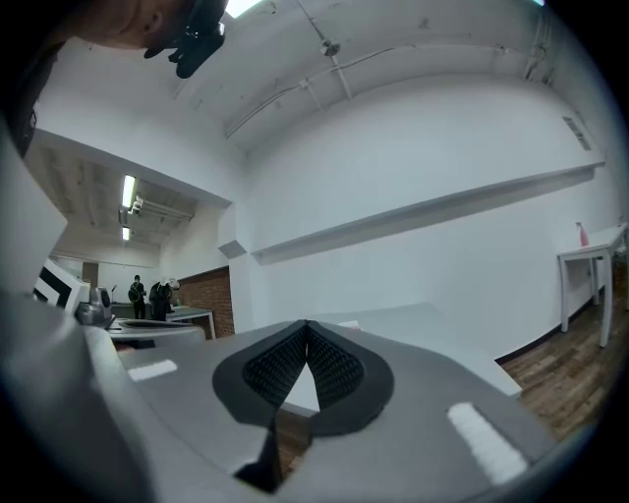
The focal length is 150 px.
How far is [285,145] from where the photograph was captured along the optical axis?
5.552ft

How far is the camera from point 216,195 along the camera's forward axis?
1.535 metres

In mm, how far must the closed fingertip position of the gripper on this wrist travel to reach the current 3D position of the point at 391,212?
1240

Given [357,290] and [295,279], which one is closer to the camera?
[357,290]

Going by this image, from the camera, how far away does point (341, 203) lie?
124.8 cm

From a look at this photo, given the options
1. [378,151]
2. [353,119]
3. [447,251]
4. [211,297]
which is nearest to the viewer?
[447,251]

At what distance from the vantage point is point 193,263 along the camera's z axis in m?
2.625

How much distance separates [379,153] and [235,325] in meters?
2.487

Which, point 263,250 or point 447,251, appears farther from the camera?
point 263,250

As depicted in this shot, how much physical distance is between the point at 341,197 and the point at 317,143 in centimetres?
77.3

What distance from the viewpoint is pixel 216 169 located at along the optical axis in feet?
5.080

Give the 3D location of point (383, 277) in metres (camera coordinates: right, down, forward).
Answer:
(0.598, 0.244, 1.162)

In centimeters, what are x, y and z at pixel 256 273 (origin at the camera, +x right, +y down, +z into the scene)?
(-67.1, 30.0, 169.4)

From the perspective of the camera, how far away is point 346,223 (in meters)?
1.217

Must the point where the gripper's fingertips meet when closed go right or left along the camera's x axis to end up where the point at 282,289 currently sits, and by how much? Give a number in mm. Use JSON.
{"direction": "left", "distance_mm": 327}

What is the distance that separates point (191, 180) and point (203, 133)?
79.4 centimetres

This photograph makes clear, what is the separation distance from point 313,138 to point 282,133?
611 millimetres

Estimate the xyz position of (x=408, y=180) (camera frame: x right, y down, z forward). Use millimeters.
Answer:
(765, -544, 1004)

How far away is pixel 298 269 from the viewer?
1.553m

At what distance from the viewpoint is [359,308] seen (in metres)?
1.217

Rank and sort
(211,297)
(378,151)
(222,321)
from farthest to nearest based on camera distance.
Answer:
(211,297)
(222,321)
(378,151)

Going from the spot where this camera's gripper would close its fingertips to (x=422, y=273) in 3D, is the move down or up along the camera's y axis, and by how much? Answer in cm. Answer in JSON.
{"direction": "down", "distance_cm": 14.8}

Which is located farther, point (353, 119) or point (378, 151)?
point (353, 119)

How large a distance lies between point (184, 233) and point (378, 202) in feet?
14.212

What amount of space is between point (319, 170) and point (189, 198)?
3.295 m

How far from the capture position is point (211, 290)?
94.46 inches

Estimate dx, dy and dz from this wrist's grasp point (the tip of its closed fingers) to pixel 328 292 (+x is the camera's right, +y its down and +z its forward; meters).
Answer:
(0.162, 0.362, 1.261)
